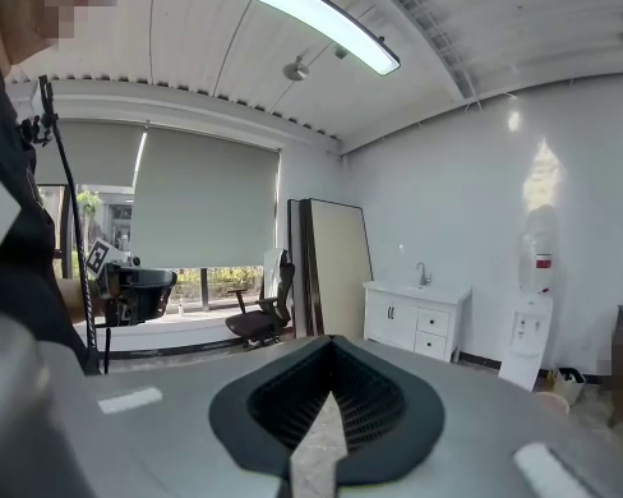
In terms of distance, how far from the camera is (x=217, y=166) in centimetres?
215.1

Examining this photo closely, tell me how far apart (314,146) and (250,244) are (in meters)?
1.707

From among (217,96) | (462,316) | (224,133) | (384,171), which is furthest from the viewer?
(384,171)

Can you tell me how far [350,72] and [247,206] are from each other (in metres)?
1.908

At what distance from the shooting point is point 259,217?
97.49 inches

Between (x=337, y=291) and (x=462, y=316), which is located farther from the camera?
(x=337, y=291)

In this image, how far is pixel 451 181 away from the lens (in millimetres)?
1629

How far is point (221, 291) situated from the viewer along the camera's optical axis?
7.641 feet

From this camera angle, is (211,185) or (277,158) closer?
(211,185)

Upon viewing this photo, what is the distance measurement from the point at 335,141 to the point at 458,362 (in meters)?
3.403

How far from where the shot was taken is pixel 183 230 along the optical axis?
198.4 cm

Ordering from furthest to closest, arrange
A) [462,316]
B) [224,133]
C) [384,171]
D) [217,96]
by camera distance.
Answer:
[384,171] > [224,133] > [217,96] > [462,316]

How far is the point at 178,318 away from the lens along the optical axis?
1.861 meters

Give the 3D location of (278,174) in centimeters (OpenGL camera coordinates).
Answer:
(-46.0, 101.8, -252.8)

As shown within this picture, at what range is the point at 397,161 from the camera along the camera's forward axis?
7.158ft

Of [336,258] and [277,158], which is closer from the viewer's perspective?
[336,258]

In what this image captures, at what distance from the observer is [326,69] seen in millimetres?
1413

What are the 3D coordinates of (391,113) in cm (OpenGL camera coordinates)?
(96.6, 172.0, -195.9)

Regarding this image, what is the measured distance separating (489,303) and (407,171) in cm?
173.2

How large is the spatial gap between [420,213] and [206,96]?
9.328 feet

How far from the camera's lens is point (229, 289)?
7.828ft

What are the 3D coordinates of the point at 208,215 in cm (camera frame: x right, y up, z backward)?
(-120.9, 38.5, -213.1)

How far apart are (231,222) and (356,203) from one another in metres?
1.785
